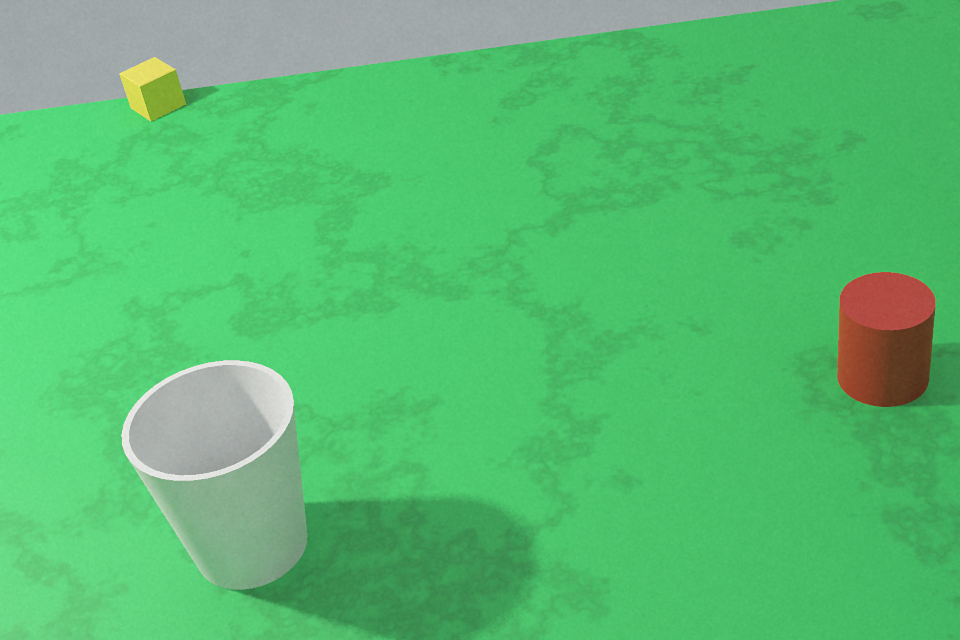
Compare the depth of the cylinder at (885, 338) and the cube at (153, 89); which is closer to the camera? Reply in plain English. Out of the cylinder at (885, 338) and the cube at (153, 89), closest to the camera is the cylinder.
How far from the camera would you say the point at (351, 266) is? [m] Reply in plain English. The depth of the point at (351, 266) is 0.805 m.
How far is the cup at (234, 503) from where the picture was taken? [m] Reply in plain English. Relative to the camera, the cup at (234, 503) sits at a depth of 0.585 m.
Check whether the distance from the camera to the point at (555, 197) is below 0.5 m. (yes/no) No
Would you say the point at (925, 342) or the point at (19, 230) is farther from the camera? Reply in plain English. In this photo, of the point at (925, 342) and the point at (19, 230), the more distant one is the point at (19, 230).
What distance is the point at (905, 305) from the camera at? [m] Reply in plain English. From the lens, the point at (905, 305) is about 0.646 m away.
